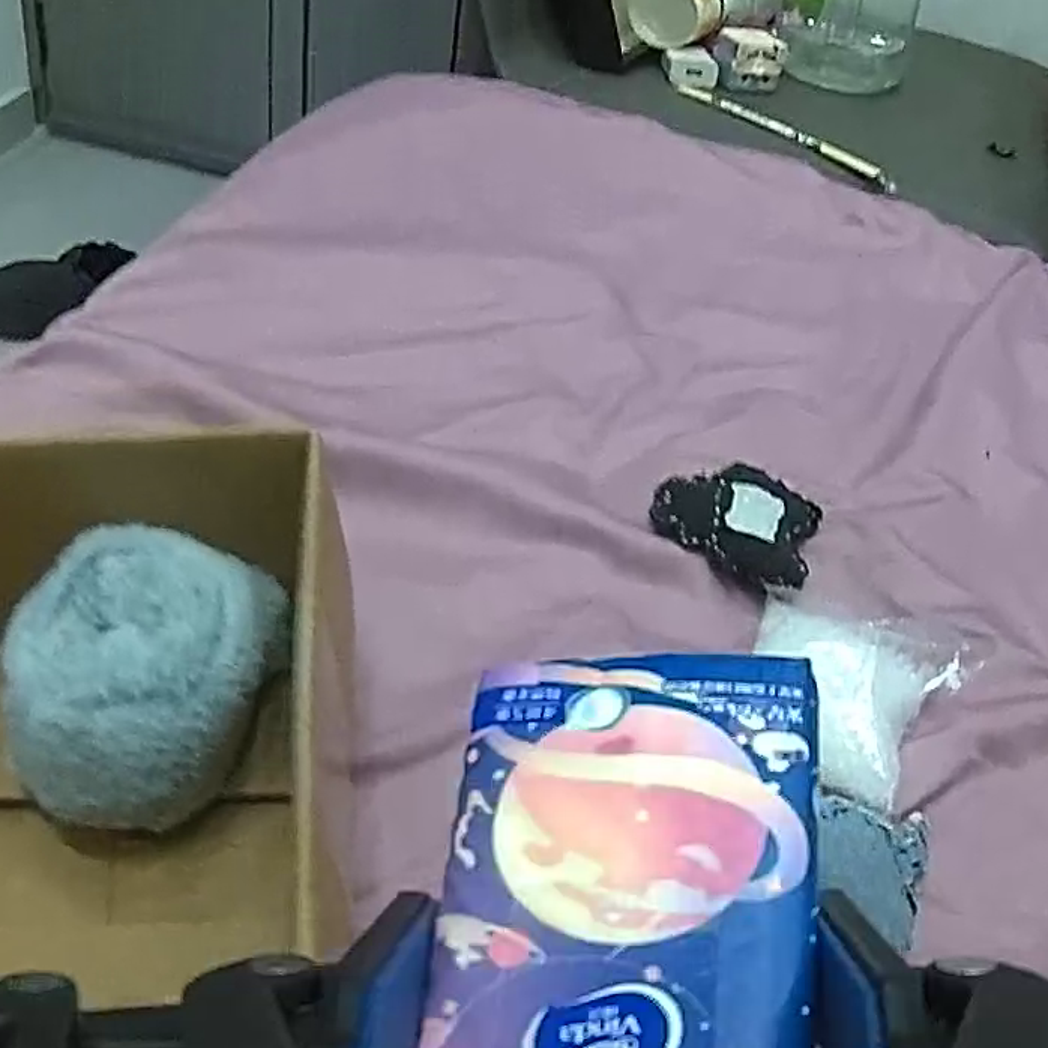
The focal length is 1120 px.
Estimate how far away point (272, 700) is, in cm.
36.4
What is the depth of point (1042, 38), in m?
0.938
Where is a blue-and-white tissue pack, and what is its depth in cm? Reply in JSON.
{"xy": [623, 933], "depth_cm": 13.1}
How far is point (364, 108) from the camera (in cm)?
61.7
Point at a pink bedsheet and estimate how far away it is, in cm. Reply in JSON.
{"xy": [524, 310], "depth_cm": 51.3}
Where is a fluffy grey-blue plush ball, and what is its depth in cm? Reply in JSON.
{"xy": [140, 647], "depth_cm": 29.5}
